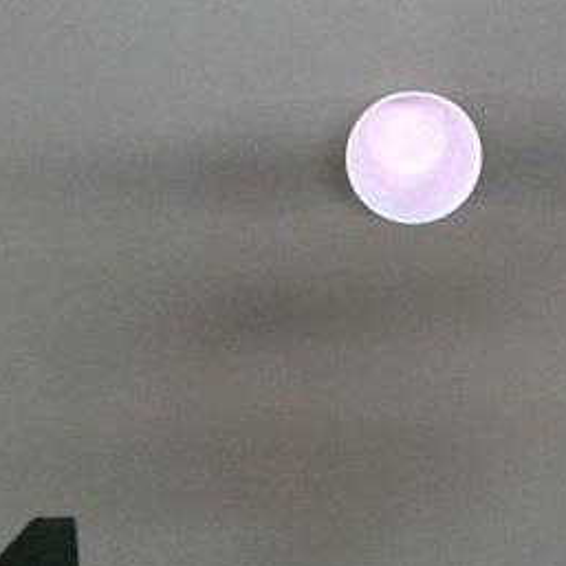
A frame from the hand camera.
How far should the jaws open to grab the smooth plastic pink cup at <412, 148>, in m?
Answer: 0.086 m
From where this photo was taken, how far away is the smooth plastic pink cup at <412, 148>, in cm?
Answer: 56.0 cm
